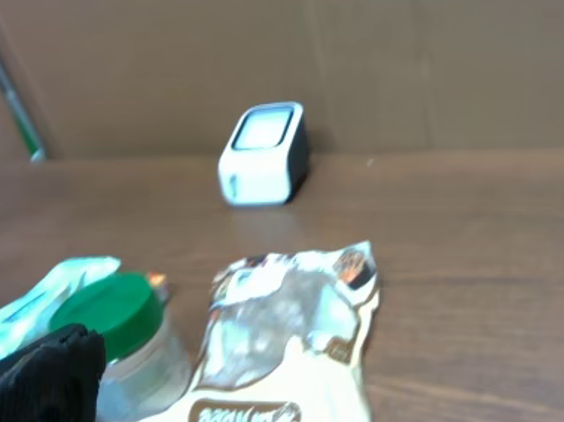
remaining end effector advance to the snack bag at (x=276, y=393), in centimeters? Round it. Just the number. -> 13
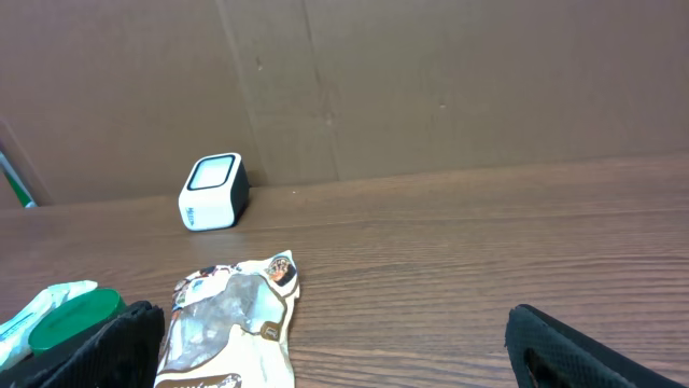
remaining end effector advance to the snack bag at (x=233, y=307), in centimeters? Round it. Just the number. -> 19
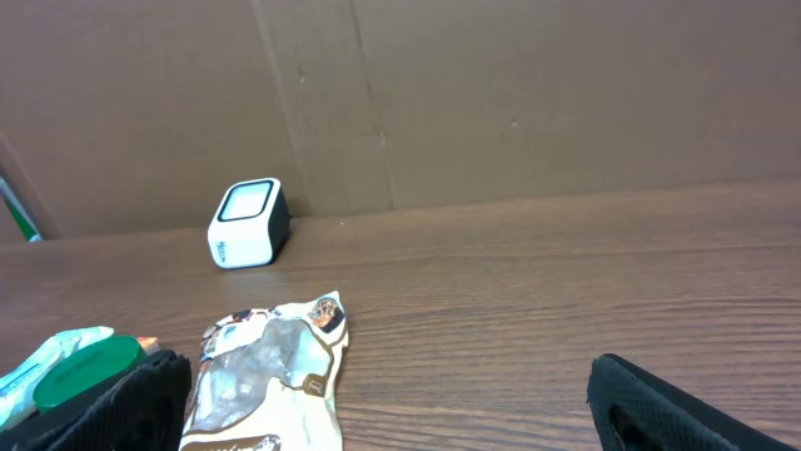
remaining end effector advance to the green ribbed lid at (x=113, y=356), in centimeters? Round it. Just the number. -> 15
